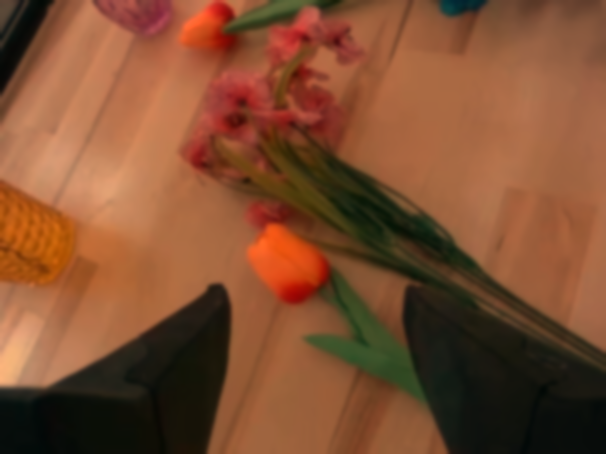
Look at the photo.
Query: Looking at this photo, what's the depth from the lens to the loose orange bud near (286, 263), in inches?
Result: About 8.6 inches
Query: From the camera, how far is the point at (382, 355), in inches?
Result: About 8.3 inches
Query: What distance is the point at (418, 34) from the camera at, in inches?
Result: About 10.8 inches
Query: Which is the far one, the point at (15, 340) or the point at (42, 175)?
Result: The point at (42, 175)
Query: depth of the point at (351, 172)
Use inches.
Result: About 9.3 inches
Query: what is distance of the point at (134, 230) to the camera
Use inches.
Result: About 11.4 inches
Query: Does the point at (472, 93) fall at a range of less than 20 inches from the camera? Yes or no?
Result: Yes
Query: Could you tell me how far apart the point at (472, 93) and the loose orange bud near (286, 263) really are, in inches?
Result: About 6.0 inches
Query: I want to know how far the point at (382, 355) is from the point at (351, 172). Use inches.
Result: About 4.0 inches
